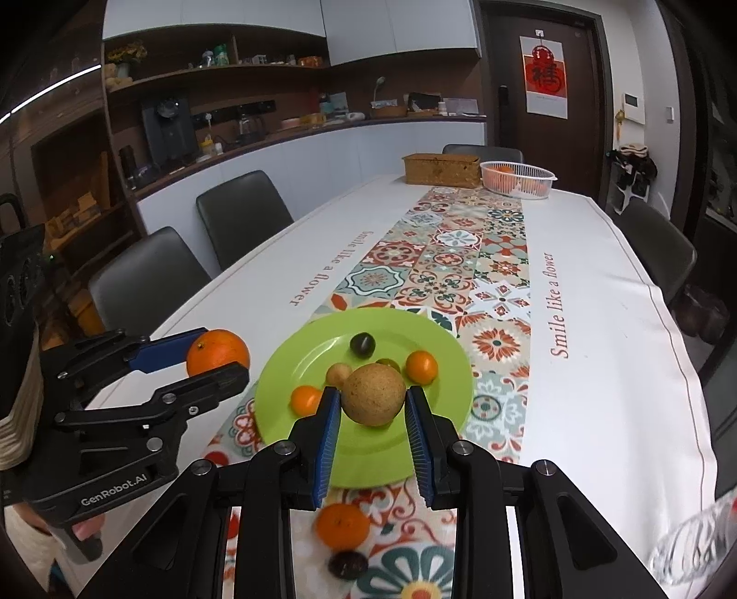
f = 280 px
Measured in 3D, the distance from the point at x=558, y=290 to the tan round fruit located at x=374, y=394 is 39.5 centimeters.
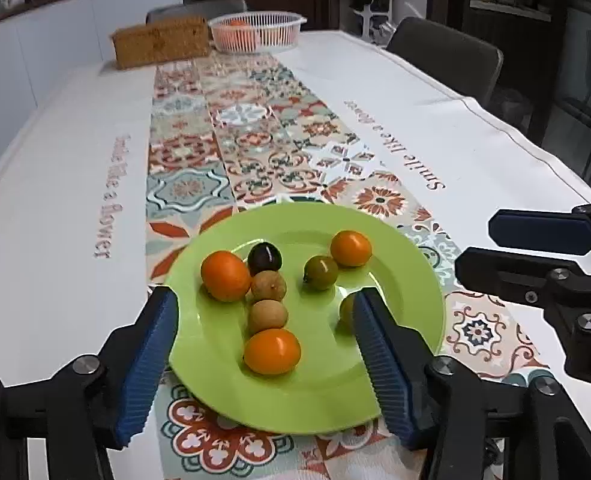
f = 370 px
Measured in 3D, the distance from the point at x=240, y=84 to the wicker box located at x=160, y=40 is 32.2 centimeters.
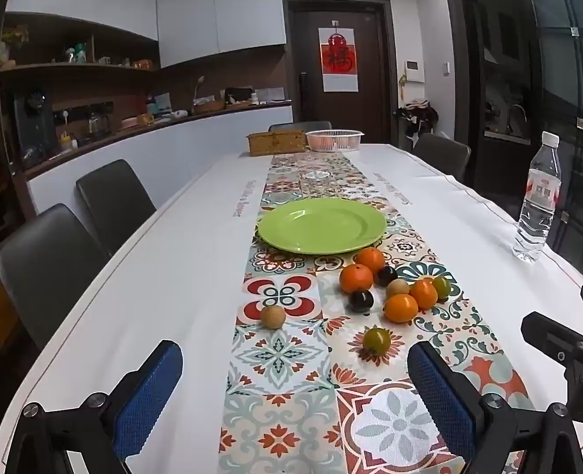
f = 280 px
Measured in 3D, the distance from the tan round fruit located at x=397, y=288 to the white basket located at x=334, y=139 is 98.4 centimeters.
